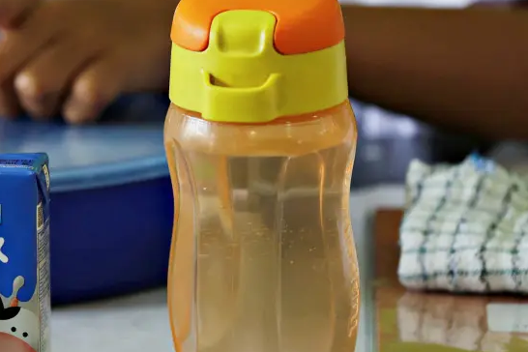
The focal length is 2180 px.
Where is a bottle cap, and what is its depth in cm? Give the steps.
Position in the image: (258, 49)
Opposite edges: (173, 57), (344, 43)
Apparent size = √((344 − 173)² + (57 − 43)²) = 172 px
True size ≈ 5.9 cm
Distance = focal length × true size / apparent size = 2180 × 5.9 / 172 = 74.8 cm
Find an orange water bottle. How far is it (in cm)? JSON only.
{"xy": [262, 196], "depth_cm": 78.2}
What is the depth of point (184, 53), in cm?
75.3
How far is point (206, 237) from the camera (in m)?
0.79
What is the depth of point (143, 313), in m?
0.89
